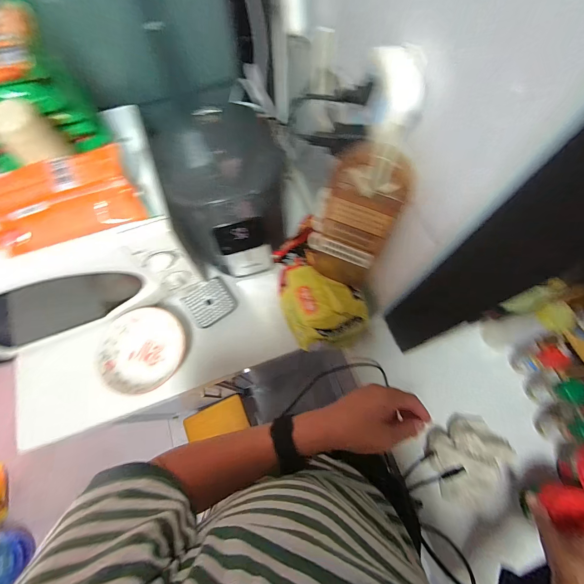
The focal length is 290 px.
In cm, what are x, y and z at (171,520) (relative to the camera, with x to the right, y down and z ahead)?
(-8.4, 15.9, 20.0)

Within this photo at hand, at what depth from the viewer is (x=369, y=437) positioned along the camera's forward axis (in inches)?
12.96

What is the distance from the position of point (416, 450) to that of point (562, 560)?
225 mm

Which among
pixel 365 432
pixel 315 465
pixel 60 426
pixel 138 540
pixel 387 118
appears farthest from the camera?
pixel 60 426

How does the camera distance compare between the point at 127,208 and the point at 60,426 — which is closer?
the point at 127,208

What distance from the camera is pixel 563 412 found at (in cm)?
54.0

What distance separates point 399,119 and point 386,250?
183 mm

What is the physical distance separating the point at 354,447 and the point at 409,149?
34.2cm

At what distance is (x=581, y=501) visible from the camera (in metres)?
0.466

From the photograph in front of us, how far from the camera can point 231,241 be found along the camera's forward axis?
1.606 ft

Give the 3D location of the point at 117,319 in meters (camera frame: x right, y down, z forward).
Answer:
(-0.377, 0.059, 0.624)

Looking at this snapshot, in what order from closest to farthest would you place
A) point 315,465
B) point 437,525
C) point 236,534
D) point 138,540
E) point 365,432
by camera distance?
point 138,540
point 236,534
point 365,432
point 315,465
point 437,525

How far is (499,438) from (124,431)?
1301 mm

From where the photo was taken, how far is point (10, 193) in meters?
0.437

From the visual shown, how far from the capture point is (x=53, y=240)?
0.453 m

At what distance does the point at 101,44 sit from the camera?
0.606m

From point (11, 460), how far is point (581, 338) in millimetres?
2223

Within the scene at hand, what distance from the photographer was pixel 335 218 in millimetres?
418

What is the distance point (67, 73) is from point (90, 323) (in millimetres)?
477

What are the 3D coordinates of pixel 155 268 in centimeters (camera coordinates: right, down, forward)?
(-25.7, -4.5, 54.2)

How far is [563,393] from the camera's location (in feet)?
1.796

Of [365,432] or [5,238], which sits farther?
[5,238]

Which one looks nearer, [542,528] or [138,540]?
[138,540]
